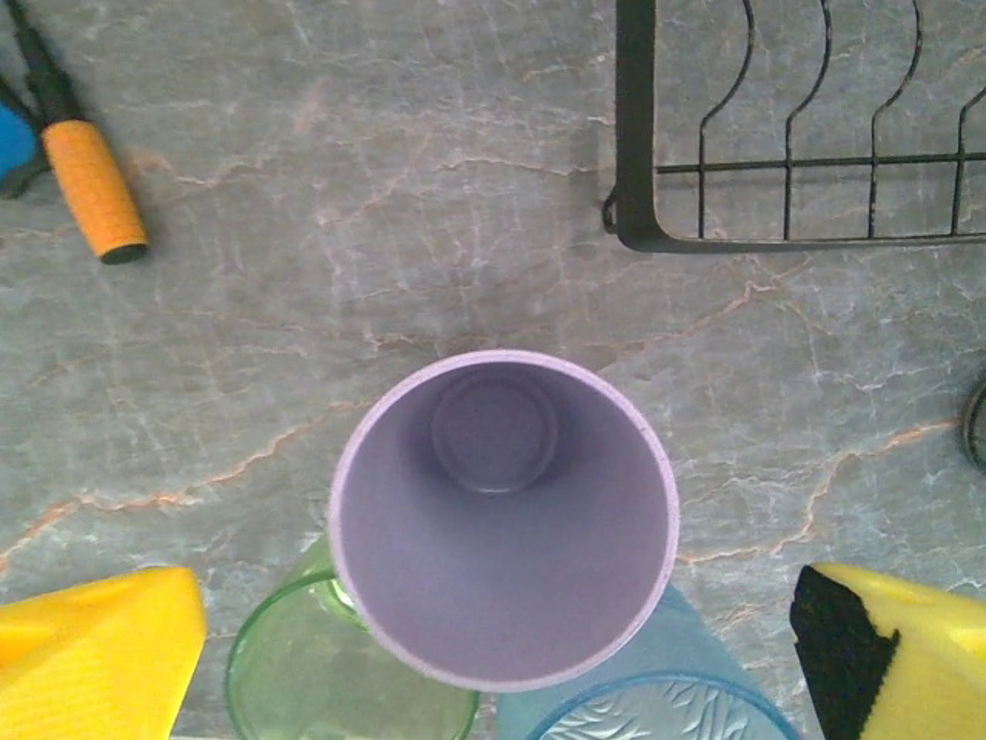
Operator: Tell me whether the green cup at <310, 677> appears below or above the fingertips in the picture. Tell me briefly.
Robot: The green cup at <310, 677> appears below the fingertips in the picture.
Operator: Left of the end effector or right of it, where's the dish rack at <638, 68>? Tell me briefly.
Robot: Hmm, right.
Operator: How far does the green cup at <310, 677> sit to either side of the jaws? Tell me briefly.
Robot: 0.064 metres to the left, approximately.
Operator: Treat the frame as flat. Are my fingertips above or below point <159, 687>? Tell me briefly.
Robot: The fingertips appear above point <159, 687> in the frame.
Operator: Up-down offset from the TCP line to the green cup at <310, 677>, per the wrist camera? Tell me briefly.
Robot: 0.118 metres down relative to the gripper axis.
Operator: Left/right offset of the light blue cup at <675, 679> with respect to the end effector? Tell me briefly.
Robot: Probably 0.046 metres to the right.
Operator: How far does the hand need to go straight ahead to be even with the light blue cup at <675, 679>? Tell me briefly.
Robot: 0.033 metres in the pointing direction.
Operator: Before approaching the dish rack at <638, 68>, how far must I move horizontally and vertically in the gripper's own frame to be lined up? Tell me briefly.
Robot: Shift 0.048 metres to the right and 0.075 metres up.
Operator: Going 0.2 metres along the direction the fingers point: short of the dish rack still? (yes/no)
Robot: No.
